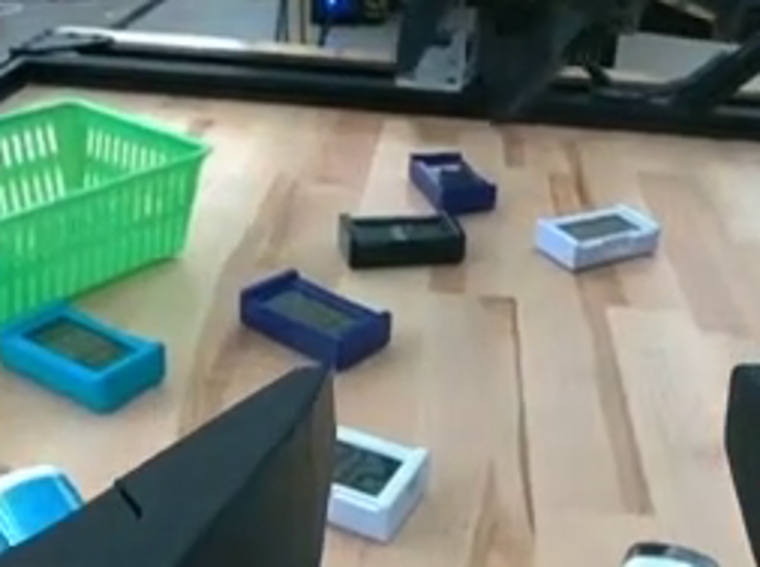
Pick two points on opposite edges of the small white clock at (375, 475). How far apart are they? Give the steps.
True size ≈ 3.5 cm
Edge pixels: (358, 536), (386, 441)
Size in the image = √((386 − 358)² + (536 − 441)²) = 99 px
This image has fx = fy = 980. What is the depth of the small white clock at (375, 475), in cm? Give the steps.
Depth = focal length × true size / size in the image = 980 × 3.5 / 99 = 34.6 cm
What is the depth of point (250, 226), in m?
0.540
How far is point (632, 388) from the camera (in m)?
0.417
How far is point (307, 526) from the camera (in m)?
0.092
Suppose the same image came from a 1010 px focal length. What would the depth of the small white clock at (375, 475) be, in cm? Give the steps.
Depth = focal length × true size / size in the image = 1010 × 3.5 / 99 = 35.7 cm
